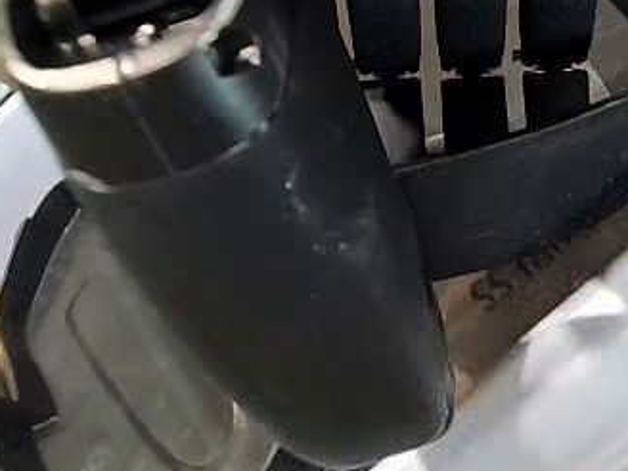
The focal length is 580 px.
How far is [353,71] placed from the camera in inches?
2.59

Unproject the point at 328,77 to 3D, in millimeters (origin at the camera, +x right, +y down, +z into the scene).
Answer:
(1, -17, 60)

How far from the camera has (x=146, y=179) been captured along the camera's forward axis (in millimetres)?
57

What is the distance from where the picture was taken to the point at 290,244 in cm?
6.3

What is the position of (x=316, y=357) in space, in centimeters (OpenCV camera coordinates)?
(0.1, 1.5, 7.5)

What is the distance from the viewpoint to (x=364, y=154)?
66 millimetres

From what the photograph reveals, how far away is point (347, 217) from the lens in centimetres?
6.4

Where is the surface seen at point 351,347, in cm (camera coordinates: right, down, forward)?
(0.5, 1.4, 7.5)

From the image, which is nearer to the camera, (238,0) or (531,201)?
(238,0)

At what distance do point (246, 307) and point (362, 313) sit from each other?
1.4 centimetres

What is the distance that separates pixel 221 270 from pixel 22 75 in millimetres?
26

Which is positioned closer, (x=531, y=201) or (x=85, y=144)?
(x=85, y=144)

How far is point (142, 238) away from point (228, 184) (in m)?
0.012

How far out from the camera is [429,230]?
8.7 centimetres

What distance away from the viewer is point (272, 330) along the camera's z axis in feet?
0.235

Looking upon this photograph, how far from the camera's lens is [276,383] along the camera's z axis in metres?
0.078

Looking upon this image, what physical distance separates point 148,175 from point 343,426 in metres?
0.046

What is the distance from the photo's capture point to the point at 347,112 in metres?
0.063

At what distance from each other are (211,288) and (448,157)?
0.039 m
